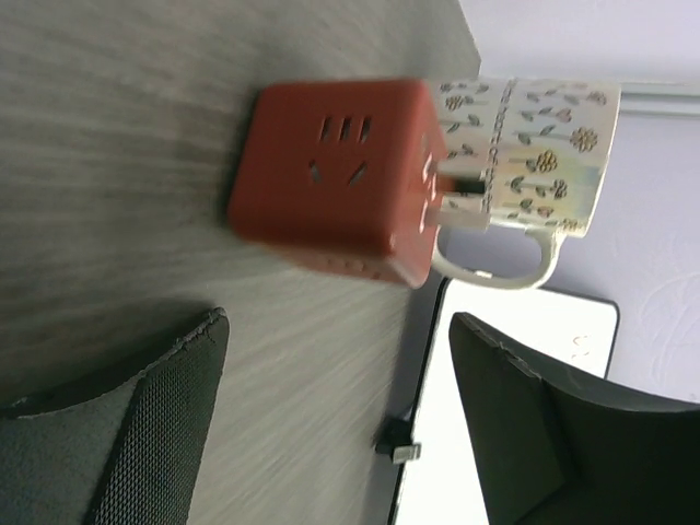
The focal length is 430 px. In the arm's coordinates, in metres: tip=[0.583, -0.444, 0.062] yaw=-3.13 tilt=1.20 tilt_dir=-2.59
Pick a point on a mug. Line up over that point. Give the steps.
Mug: at (528, 141)
Going straight down, the gripper lands at: (255, 298)
Offset right in the image ≈ 0.136 m
Offset up in the image ≈ 0.049 m
Image right, in the arm's axes = (cos(yaw), sin(yaw)) = (cos(-3.13), sin(-3.13)) = (-1.000, -0.012)
Image up, in the arm's axes = (-sin(yaw), cos(yaw)) = (0.012, -1.000)
Move = offset right · image right + offset up · image up = 0.136 · (-1.000, -0.012) + 0.049 · (0.012, -1.000) = (-0.135, -0.051) m
Target = tip + move = (0.583, -0.444) + (-0.135, -0.051) = (0.448, -0.495) m
Distance to move = √((-0.135)² + (-0.051)²) = 0.144 m
Lined up before the move (within 0.02 m)? 0.144 ≥ 0.02, so no
